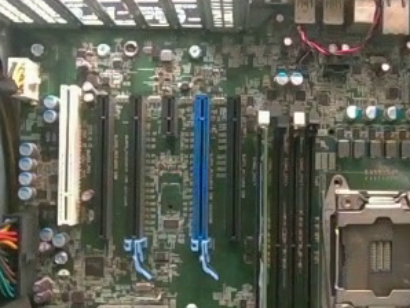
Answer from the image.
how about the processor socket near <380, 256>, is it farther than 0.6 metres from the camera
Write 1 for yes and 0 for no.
0
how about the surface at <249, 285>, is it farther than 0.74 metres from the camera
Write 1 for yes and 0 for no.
0
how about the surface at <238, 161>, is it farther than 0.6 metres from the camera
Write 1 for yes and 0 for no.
0
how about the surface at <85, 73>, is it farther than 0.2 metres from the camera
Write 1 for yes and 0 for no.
1
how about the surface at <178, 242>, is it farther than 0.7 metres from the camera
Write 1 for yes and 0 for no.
0
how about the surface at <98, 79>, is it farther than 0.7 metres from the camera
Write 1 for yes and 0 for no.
0
